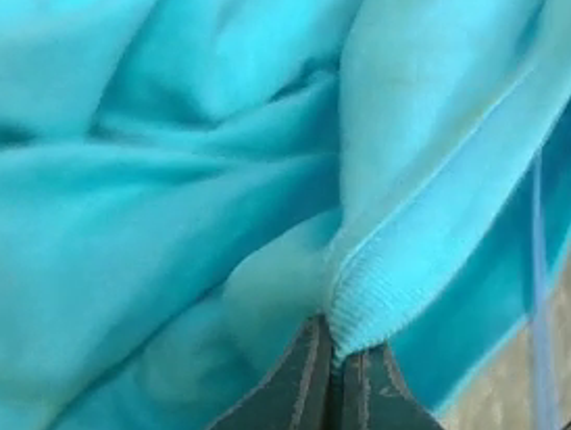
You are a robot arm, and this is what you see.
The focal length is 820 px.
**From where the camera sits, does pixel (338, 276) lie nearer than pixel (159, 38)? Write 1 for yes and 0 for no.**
1

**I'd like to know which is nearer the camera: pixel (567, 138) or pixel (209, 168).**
Pixel (567, 138).

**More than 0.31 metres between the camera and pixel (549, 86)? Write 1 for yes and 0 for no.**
0

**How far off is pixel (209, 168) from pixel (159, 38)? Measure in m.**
0.042 metres.

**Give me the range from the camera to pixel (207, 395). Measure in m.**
0.247 metres.

